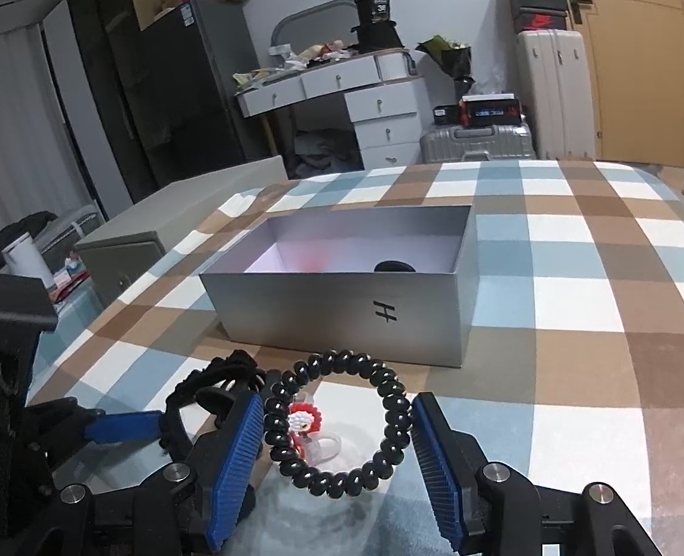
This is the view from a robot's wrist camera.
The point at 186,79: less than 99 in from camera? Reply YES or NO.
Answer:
YES
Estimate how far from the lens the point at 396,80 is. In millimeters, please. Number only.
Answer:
1555
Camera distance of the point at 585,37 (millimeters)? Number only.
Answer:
1360
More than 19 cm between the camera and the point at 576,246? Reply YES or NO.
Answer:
YES
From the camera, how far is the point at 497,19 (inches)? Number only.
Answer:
59.7
